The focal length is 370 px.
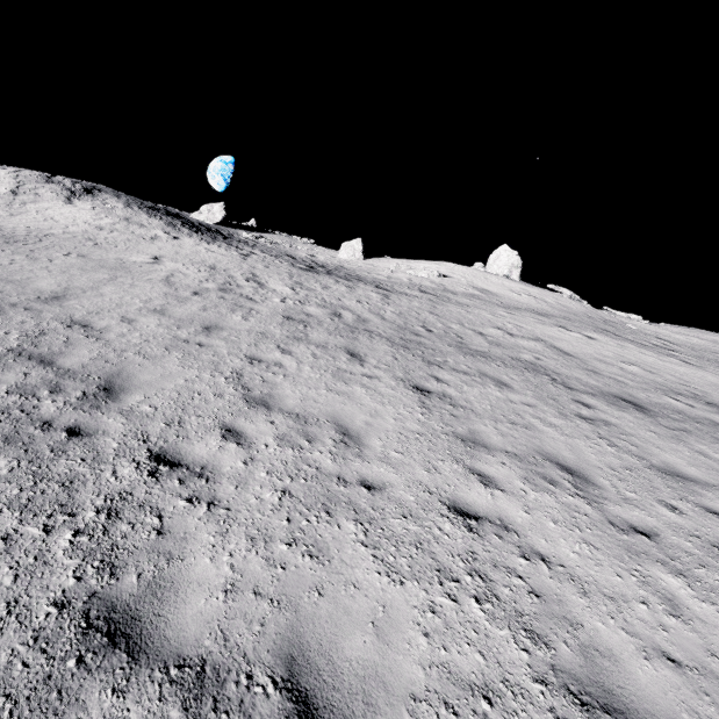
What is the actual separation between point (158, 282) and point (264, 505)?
12.2 m

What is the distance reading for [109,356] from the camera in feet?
24.8

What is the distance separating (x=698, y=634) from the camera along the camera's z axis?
4008mm

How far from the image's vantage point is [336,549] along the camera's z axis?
4.16 m

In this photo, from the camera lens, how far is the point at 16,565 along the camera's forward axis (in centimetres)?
331

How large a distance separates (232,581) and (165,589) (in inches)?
22.7

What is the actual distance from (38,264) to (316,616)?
15266mm

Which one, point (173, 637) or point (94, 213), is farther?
point (94, 213)

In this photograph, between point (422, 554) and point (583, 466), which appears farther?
point (583, 466)

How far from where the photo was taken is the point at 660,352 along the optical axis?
65.5ft

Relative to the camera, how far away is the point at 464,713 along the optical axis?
292 centimetres

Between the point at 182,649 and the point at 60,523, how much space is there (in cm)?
193

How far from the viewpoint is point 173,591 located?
11.1ft

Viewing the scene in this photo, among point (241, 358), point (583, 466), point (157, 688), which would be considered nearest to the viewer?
point (157, 688)

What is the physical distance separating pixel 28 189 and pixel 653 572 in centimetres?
3595

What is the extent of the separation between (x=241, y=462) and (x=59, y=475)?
6.66ft

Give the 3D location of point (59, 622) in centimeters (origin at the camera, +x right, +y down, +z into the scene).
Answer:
(-237, 208, 298)

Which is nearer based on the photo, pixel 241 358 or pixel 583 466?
pixel 583 466

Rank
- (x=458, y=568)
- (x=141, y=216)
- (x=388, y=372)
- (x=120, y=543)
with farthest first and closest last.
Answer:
(x=141, y=216), (x=388, y=372), (x=458, y=568), (x=120, y=543)

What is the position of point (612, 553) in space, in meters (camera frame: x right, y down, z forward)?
(3.37, 2.58, 4.94)

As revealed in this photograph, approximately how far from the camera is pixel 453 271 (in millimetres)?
34241

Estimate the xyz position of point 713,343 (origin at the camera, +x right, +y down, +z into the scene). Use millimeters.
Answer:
(31561, -1444, 32820)

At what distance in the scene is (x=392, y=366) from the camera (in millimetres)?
10237
